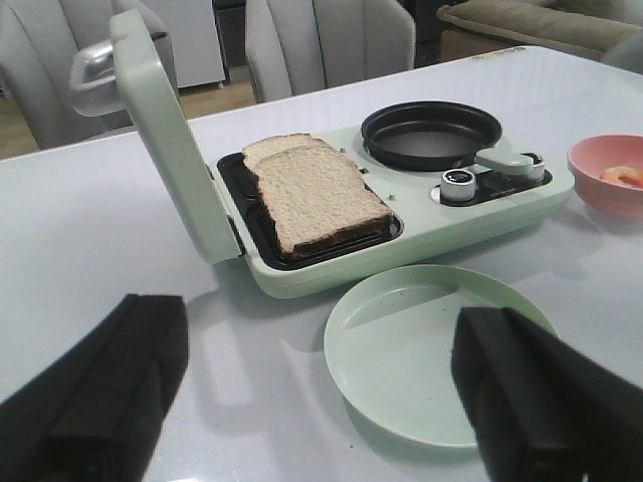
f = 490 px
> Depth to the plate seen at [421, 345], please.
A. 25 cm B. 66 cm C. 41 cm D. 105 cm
C
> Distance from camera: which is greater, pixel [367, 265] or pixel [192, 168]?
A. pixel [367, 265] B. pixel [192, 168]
A
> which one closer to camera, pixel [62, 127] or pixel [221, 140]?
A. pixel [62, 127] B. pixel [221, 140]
B
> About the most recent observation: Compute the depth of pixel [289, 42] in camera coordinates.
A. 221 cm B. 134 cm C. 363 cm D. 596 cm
B
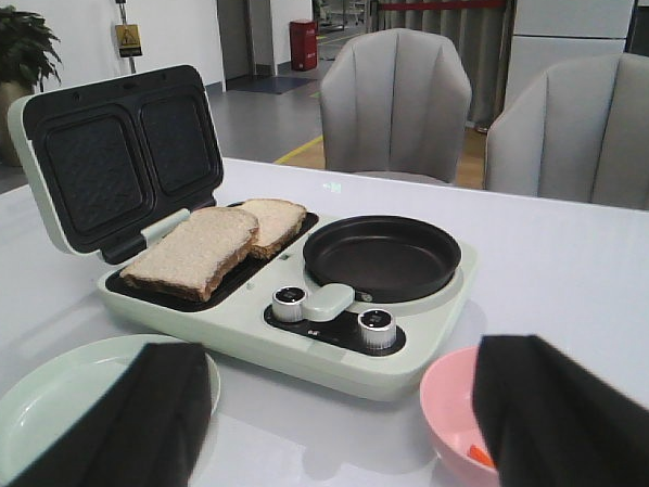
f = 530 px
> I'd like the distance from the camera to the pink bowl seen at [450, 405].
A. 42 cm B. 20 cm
A
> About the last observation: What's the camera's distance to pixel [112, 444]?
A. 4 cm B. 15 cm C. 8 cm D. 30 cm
C
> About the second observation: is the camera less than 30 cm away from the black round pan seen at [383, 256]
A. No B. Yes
A
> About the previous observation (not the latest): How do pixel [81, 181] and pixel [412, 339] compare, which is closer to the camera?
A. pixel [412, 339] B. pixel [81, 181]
A
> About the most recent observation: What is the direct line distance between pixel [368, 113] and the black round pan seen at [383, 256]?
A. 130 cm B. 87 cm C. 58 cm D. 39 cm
A
